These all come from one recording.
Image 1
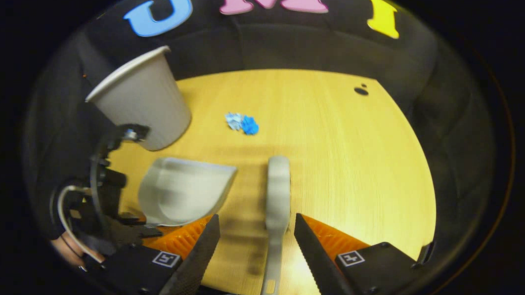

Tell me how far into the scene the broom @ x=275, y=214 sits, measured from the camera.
210 mm
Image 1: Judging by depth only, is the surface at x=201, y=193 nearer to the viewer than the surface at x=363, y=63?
Yes
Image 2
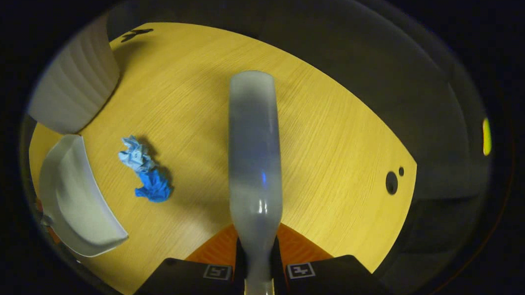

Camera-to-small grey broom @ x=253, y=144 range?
97 mm
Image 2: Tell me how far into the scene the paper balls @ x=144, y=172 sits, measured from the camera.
142 mm
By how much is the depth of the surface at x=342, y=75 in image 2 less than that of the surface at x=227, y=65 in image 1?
282 mm
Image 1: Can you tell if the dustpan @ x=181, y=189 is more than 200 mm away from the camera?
Yes
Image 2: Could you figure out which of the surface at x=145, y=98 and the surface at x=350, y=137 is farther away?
The surface at x=350, y=137
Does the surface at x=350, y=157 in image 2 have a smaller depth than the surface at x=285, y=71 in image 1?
Yes
